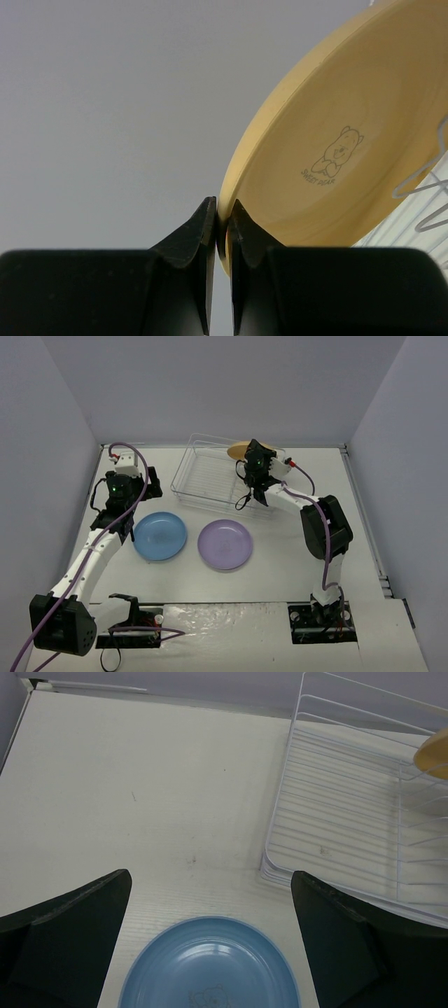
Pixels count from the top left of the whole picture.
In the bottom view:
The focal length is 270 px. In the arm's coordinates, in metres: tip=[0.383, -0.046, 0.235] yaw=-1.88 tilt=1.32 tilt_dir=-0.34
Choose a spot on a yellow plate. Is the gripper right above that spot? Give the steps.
Yellow plate: pixel (434, 750)
Where the gripper would land: (195, 926)
Offset right in the picture ≈ 0.301 m
Offset up in the picture ≈ 0.219 m
Picture right, in the arm's axes = (cos(yaw), sin(yaw)) = (cos(-1.88), sin(-1.88)) = (-0.304, -0.953)
Picture up, in the arm's axes = (-sin(yaw), cos(yaw)) = (0.953, -0.304)
Move = offset right × picture right + offset up × picture up = 0.301 × (-0.304, -0.953) + 0.219 × (0.953, -0.304) = (0.117, -0.353) m
Goal = tip + move = (0.383, -0.046) + (0.117, -0.353) = (0.500, -0.399) m
Distance to move = √(0.117² + (-0.353)²) = 0.372 m
Lined up (within 0.02 m)? 0.372 ≥ 0.02, so no
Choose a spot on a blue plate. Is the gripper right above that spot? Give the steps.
Blue plate: pixel (210, 966)
Where the gripper would land: (195, 926)
Offset right in the picture ≈ 0.020 m
Offset up in the picture ≈ -0.043 m
Picture right, in the arm's axes = (cos(yaw), sin(yaw)) = (cos(-1.88), sin(-1.88)) = (-0.304, -0.953)
Picture up, in the arm's axes = (-sin(yaw), cos(yaw)) = (0.953, -0.304)
Move = offset right × picture right + offset up × picture up = 0.020 × (-0.304, -0.953) + (-0.043) × (0.953, -0.304) = (-0.047, -0.006) m
Goal = tip + move = (0.383, -0.046) + (-0.047, -0.006) = (0.336, -0.052) m
Distance to move = √((-0.047)² + (-0.006)²) = 0.047 m
Lined up (within 0.02 m)? 0.047 ≥ 0.02, so no
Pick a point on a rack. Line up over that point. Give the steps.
Rack: pixel (344, 812)
Where the gripper would land: (195, 926)
Offset right in the picture ≈ 0.228 m
Offset up in the picture ≈ 0.183 m
Picture right, in the arm's axes = (cos(yaw), sin(yaw)) = (cos(-1.88), sin(-1.88)) = (-0.304, -0.953)
Picture up, in the arm's axes = (-sin(yaw), cos(yaw)) = (0.953, -0.304)
Move = offset right × picture right + offset up × picture up = 0.228 × (-0.304, -0.953) + 0.183 × (0.953, -0.304) = (0.105, -0.273) m
Goal = tip + move = (0.383, -0.046) + (0.105, -0.273) = (0.488, -0.319) m
Distance to move = √(0.105² + (-0.273)²) = 0.292 m
Lined up before moving (within 0.02 m)? 0.292 ≥ 0.02, so no
